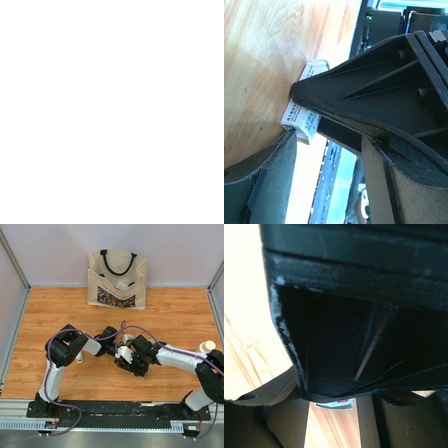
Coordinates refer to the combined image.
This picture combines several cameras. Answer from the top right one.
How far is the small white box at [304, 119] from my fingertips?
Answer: 0.8 in
